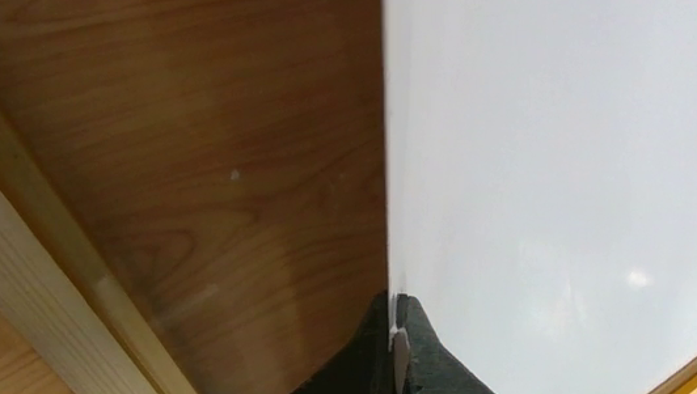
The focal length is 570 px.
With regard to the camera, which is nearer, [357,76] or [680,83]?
[357,76]

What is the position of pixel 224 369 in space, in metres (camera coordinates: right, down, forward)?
(-0.039, 0.055, 0.181)

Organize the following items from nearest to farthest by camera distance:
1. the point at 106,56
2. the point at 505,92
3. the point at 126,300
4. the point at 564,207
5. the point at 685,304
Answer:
the point at 106,56 < the point at 126,300 < the point at 505,92 < the point at 564,207 < the point at 685,304

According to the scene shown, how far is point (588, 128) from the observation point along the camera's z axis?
7.92 inches

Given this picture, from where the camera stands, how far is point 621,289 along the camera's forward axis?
25.5 centimetres

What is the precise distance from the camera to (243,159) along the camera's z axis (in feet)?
0.509

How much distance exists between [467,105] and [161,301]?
10.6cm

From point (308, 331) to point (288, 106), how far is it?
0.078 metres

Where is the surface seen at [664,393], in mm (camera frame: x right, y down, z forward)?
(198, 123, 328)

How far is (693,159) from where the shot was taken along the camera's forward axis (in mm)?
239

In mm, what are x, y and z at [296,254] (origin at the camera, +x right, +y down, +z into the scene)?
(-16, 18, 176)

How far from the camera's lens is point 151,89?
13.9 centimetres

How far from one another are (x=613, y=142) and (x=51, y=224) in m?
0.187

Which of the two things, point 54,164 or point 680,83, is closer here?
point 54,164

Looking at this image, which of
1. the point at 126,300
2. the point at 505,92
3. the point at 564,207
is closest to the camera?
the point at 126,300

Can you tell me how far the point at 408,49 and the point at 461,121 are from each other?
0.030 meters

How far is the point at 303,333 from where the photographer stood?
0.190 meters

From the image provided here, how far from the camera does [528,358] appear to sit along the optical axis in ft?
0.800

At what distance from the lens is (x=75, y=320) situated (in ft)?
0.480

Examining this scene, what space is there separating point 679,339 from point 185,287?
0.932 ft

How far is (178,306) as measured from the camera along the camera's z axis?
0.165m

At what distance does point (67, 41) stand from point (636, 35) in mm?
174
